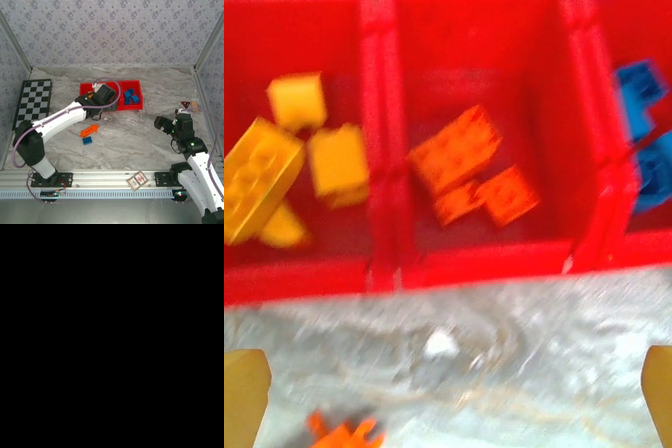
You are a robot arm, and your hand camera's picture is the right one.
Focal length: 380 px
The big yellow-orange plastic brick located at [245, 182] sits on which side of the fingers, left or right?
left
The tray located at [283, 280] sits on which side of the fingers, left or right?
left
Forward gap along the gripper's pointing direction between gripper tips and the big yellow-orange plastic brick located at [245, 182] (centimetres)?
12.9 centimetres
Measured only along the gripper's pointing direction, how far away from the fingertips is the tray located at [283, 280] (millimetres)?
106 millimetres
